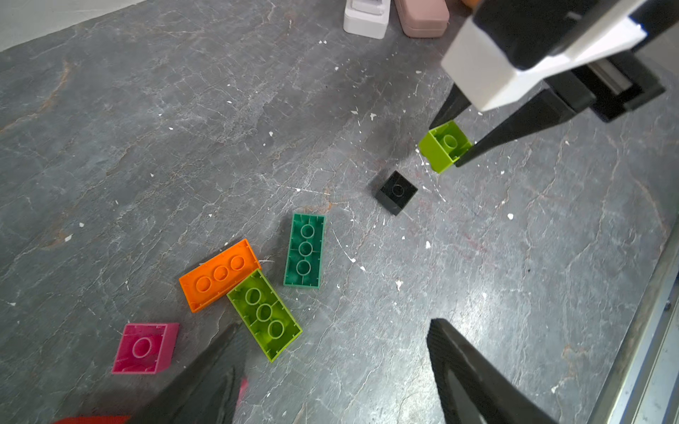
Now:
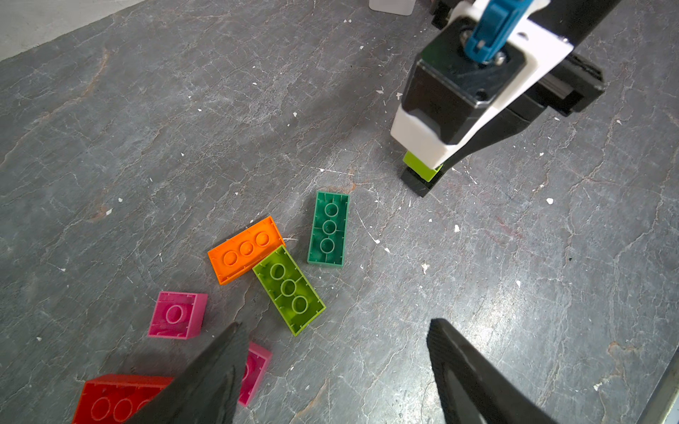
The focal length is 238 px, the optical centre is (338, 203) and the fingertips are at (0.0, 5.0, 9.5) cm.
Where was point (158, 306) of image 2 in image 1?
[123, 340]
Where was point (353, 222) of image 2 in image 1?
[329, 241]
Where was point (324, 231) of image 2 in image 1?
[300, 253]
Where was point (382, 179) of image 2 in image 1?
[357, 198]
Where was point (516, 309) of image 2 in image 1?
[482, 320]
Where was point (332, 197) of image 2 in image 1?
[308, 218]
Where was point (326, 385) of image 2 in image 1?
[303, 409]
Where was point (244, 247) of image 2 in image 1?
[218, 271]
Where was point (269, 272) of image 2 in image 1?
[244, 297]
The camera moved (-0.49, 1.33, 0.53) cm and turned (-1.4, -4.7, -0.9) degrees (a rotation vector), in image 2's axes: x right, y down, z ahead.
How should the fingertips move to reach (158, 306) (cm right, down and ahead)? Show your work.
Match in image 1: (123, 340)
Lens distortion: small, but non-square pixels can throw off triangulation
Depth by eye ≈ 19.2 cm
Right of the camera ≈ -14.6 cm
Down from the camera ≈ 7.9 cm
Offset = (right, down, depth) - fingertips = (-14.6, 7.9, 19.2) - (0.0, 5.0, 9.5) = (-14.6, 2.9, 9.7) cm
Is that point where the fingertips would close? no
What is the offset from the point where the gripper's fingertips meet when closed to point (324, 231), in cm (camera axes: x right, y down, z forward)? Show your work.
Match in image 1: (300, 253)
Lens distortion: small, but non-square pixels can throw off triangulation
Depth by eye ≈ 21.8 cm
Right of the camera ≈ -1.3 cm
Down from the camera ≈ 2.4 cm
Offset = (right, down, depth) - fingertips = (-1.3, 2.4, 21.8) - (0.0, 5.0, 9.5) = (-1.3, -2.6, 12.3) cm
Is that point where the fingertips would close? no
